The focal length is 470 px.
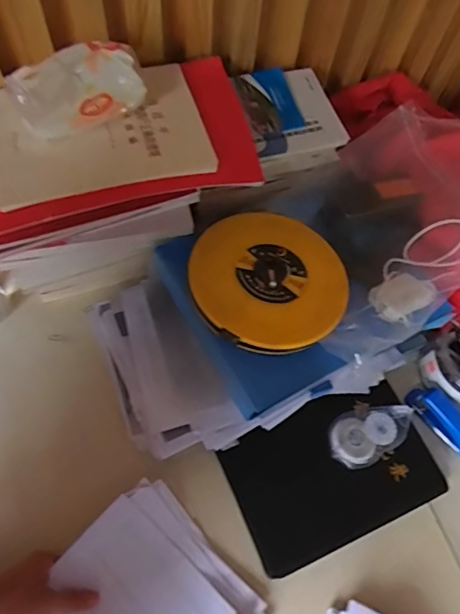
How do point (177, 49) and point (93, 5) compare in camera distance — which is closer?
point (93, 5)

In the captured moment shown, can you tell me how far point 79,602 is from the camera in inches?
21.01

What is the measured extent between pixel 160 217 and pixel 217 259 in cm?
9.1

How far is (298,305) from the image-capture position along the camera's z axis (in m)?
0.537

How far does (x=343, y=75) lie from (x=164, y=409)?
1.924ft

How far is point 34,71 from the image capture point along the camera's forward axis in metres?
0.453

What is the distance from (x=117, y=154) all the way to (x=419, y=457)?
53.0cm

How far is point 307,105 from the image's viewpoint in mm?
650

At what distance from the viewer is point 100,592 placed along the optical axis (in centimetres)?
54.7

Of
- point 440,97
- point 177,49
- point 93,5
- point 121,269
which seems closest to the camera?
point 93,5

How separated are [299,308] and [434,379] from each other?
0.269 metres

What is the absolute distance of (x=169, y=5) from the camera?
0.545 meters

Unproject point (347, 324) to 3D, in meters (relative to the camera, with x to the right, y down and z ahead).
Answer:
(0.135, 0.020, 0.555)

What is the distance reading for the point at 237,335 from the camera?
0.508 metres

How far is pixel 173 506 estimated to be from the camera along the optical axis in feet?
1.922

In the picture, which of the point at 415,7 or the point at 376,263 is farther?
the point at 415,7

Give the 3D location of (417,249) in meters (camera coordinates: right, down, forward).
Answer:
(0.253, -0.077, 0.647)

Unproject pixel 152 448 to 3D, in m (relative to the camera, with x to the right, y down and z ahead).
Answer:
(-0.099, 0.180, 0.604)

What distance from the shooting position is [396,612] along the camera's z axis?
581 mm

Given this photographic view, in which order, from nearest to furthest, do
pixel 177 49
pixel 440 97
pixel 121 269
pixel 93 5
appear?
pixel 93 5
pixel 177 49
pixel 121 269
pixel 440 97

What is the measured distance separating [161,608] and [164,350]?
29.9cm

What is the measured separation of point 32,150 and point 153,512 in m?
0.446

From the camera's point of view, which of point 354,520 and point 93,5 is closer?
point 93,5
